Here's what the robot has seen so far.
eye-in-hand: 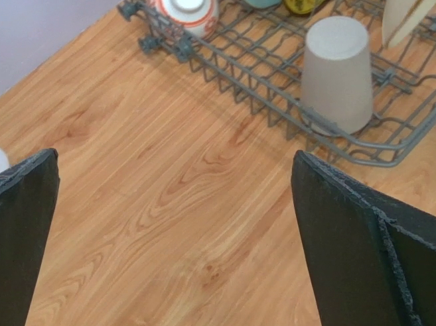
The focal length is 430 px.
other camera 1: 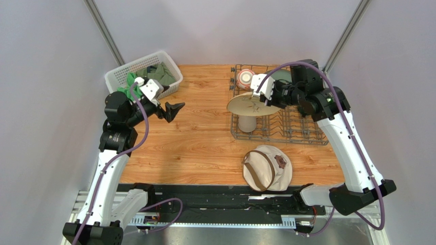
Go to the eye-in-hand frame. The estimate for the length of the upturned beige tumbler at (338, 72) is thirteen centimetres.
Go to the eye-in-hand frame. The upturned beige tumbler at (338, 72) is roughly seven centimetres across.
